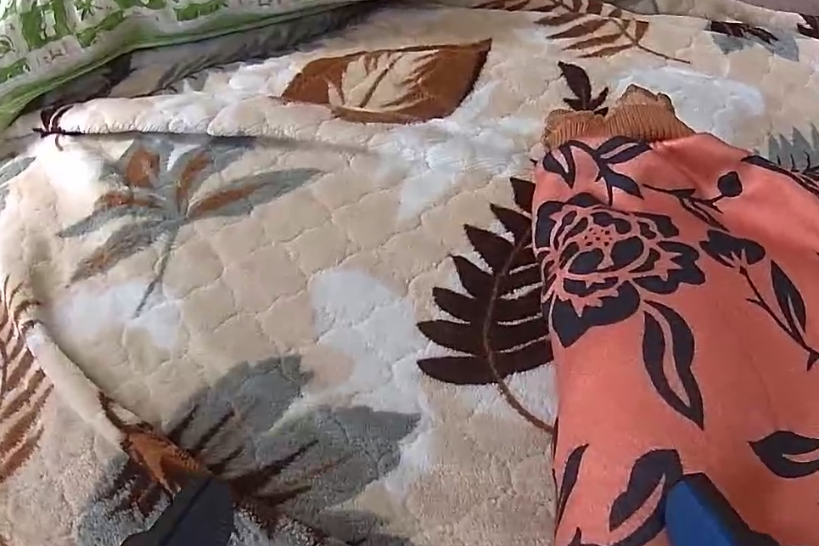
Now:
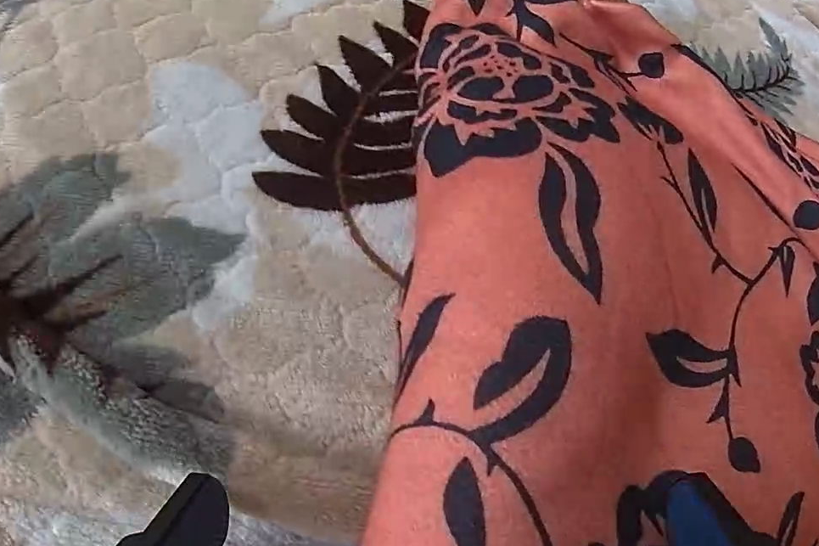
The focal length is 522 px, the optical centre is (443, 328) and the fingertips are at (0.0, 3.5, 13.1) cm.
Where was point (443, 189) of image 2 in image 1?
[571, 358]
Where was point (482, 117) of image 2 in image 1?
[591, 289]
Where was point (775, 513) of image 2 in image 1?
out of view
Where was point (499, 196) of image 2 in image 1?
[612, 358]
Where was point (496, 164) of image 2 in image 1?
[606, 330]
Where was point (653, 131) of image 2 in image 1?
[735, 257]
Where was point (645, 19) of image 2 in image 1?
[714, 144]
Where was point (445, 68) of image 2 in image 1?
[555, 246]
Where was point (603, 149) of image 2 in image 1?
[691, 293]
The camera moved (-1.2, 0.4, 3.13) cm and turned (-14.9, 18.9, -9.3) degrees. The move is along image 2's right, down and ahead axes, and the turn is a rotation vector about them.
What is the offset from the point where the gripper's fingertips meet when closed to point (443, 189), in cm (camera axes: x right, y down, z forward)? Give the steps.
Same point in image 1: (571, 358)
Lens distortion: too large to triangulate
Estimated depth ≈ 12.5 cm
Right of the camera = (x - centre x) * depth / focal length = (443 - 443) * 12.5 / 522 = 0.0 cm
Down from the camera = (y - centre y) * depth / focal length = (189 - 328) * 12.5 / 522 = -3.3 cm
From the fingertips = (right, down, depth) - fingertips = (0.0, -3.3, 12.5) - (0.0, 3.5, 13.1) = (0.0, -6.8, -0.6) cm
Between the fingers? no
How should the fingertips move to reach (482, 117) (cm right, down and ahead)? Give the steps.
Same point in image 1: (591, 289)
Lens distortion: small
Corrected for the turn = (591, 289) rotated by (14.9, -18.9, 9.3) degrees = (433, 162)
Shift in x = 433 - 482 = -49 px
Pixels from centre = 433 - 443 = -10 px
Depth = (focal length * move right - pixels from centre * move ahead) / shift = (522 * (-1.2) - (-10) * 3.13) / (-49) = (-626.4 - (-31.3)) / (-49) = -595.1 / (-49) = 12.1 cm
Right of the camera ≈ 1.0 cm
Down from the camera ≈ -5.2 cm
From the fingertips = (right, down, depth) - fingertips = (1.0, -5.2, 12.1) - (0.0, 3.5, 13.1) = (1.0, -8.7, -1.0) cm
Between the fingers? no
